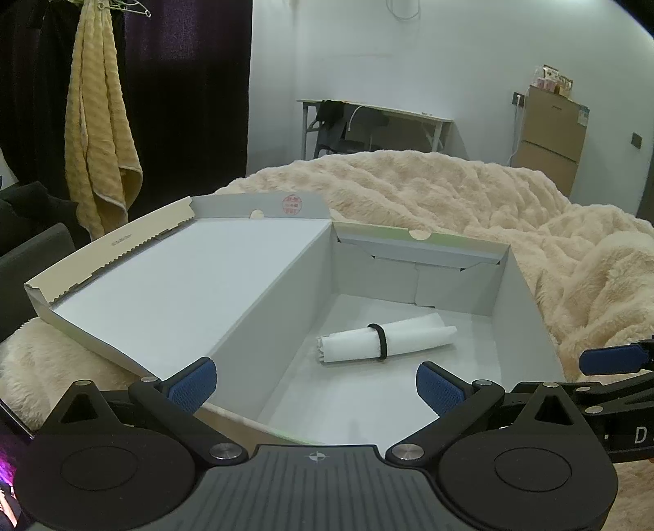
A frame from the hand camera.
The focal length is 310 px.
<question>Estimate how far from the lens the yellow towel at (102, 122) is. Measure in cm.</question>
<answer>75.9 centimetres</answer>
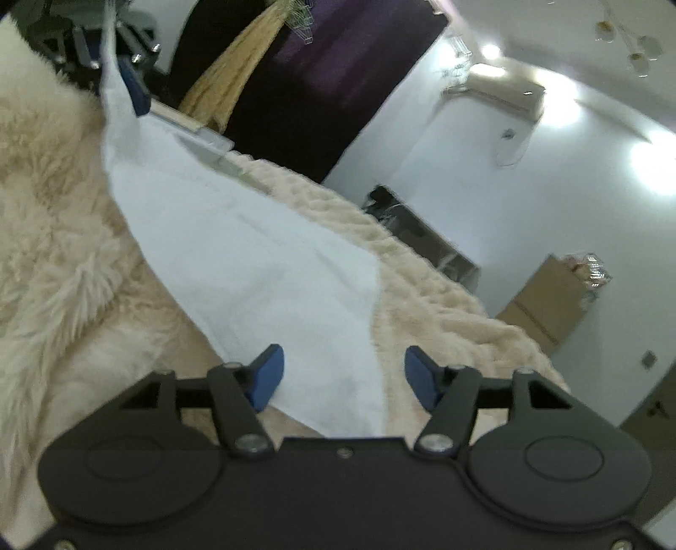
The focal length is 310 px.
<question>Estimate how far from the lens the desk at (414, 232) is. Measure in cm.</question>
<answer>230.1 centimetres</answer>
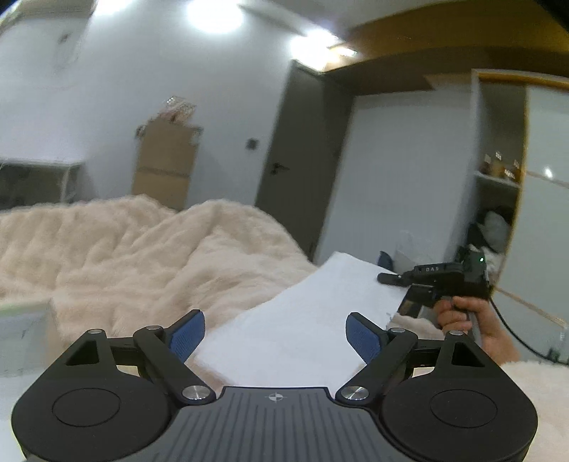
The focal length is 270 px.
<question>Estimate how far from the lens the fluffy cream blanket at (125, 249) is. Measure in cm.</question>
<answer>80.2 centimetres</answer>
